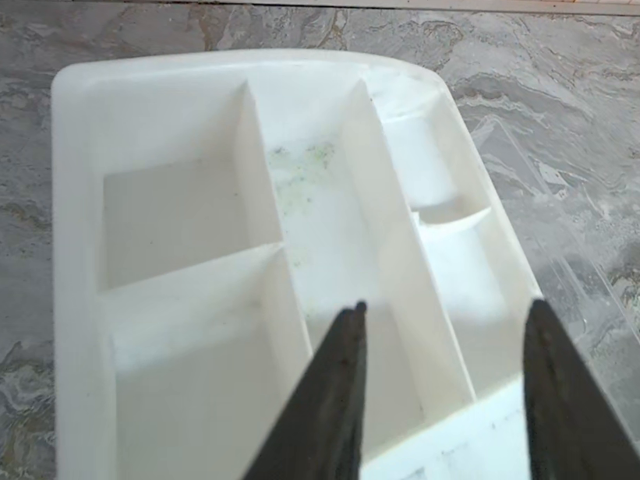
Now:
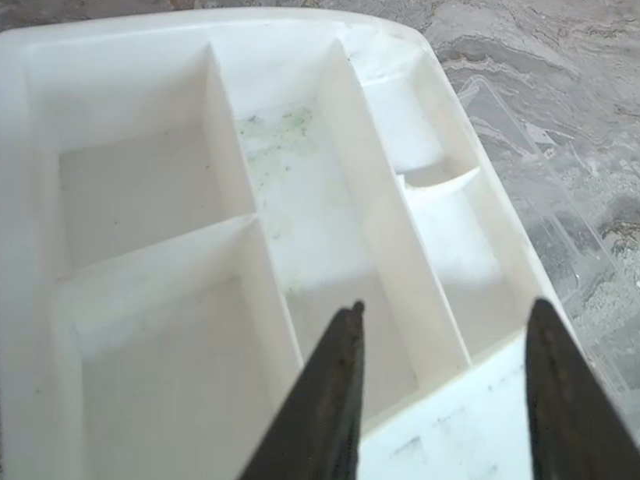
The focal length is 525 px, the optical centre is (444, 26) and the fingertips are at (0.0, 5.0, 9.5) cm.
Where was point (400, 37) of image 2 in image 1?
[419, 79]
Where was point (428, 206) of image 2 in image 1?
[440, 242]
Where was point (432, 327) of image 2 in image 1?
[439, 361]
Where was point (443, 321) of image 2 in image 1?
[450, 355]
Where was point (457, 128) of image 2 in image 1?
[470, 169]
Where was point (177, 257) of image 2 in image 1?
[207, 281]
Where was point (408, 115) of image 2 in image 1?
[425, 153]
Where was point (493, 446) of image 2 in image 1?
out of view
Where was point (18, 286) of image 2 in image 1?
[73, 297]
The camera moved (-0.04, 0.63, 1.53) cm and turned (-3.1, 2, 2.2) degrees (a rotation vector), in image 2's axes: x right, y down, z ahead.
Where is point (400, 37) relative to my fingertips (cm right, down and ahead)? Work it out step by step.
Match in image 1: (419, 79)
Lens distortion: small, but non-square pixels can throw off triangulation
Depth ≈ 24.4 cm
Right of the camera = (x − centre x) × depth ÷ focal length = (400 − 444) × 24.4 ÷ 525 = -2.0 cm
Down from the camera = (y − centre y) × depth ÷ focal length = (37 − 26) × 24.4 ÷ 525 = 0.5 cm
Offset = (right, down, depth) − fingertips = (-2.0, 0.5, 24.4) − (0.0, 5.0, 9.5) = (-2.0, -4.5, 14.9) cm
Would closing now pinch that exact spot? no
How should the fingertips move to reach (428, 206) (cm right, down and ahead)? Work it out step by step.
Match in image 1: (440, 242)
Lens distortion: small
Corrected for the turn = (440, 242) rotated by (3.1, -2, -2.2) degrees = (430, 210)
Shift in y = 210 − 206 = 4 px, too small to triangulate
Depth ≈ 23.1 cm
Right of the camera ≈ -0.7 cm
Down from the camera ≈ 7.4 cm
Offset = (right, down, depth) − fingertips = (-0.7, 7.4, 23.1) − (0.0, 5.0, 9.5) = (-0.7, 2.4, 13.6) cm
Would closing now pinch that exact spot? no
